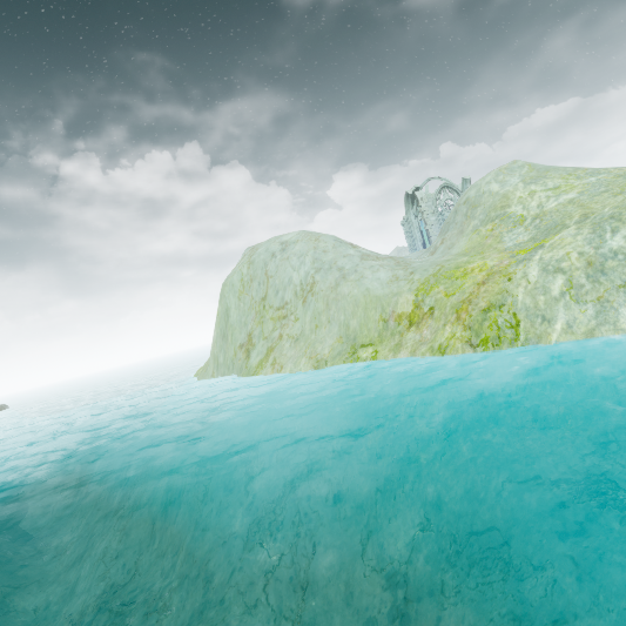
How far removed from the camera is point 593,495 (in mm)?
7562

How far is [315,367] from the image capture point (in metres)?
17.3

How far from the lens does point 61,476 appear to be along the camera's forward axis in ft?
88.8

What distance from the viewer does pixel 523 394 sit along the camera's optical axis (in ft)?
34.5

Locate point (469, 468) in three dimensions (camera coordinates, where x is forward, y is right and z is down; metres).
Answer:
(9.82, 3.94, 3.91)

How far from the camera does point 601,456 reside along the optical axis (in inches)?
325

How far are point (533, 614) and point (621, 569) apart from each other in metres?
1.74

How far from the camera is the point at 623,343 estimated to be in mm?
9683

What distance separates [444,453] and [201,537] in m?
8.91

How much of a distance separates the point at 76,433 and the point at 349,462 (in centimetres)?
2903

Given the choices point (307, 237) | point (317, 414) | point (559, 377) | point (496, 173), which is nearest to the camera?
point (559, 377)

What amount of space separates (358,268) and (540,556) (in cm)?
1395

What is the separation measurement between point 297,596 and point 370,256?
49.9 feet

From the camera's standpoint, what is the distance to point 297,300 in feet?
69.1

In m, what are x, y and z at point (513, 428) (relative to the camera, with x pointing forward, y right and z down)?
(10.01, 5.18, 2.96)

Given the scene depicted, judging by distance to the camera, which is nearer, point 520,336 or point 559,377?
point 559,377

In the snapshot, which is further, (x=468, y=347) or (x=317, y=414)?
(x=317, y=414)

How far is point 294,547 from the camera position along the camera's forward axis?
37.5 ft

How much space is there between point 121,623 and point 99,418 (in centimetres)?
2856

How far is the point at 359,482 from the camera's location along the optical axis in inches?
465

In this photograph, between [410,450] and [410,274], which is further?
[410,274]

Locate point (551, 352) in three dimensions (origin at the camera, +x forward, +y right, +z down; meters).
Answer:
(10.66, 6.61, 1.09)

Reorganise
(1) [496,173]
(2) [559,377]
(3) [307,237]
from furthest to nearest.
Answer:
(3) [307,237] > (1) [496,173] > (2) [559,377]
